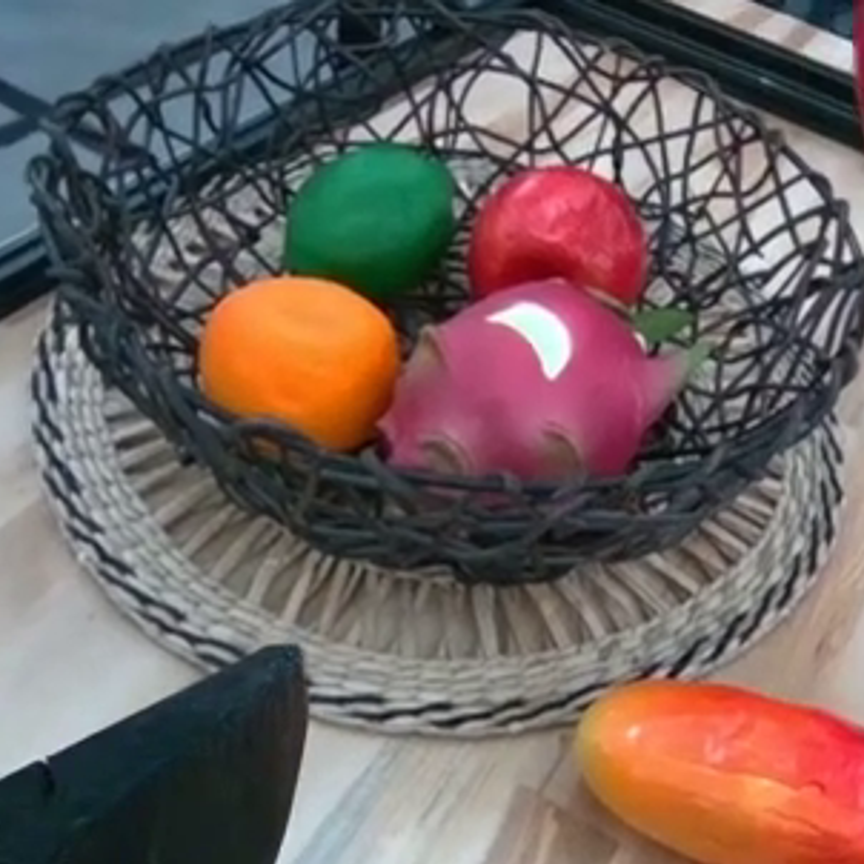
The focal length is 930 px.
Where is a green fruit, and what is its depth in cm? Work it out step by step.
Location: (370, 218)
Edges: (299, 193), (449, 242)
Size in pixels = √((449 − 299)² + (242 − 193)²) = 158 px
Physical size ≈ 7.1 cm
Depth = focal length × physical size / size in pixels = 930 × 7.1 / 158 = 41.8 cm
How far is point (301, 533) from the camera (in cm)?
31.7
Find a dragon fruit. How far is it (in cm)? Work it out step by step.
Location: (536, 390)
Edges: (418, 342), (636, 451)
Size in pixels = √((636 − 418)² + (451 − 342)²) = 244 px
Physical size ≈ 8.6 cm
Depth = focal length × physical size / size in pixels = 930 × 8.6 / 244 = 32.8 cm
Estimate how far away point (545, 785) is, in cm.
32.7
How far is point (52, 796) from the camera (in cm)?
6.8
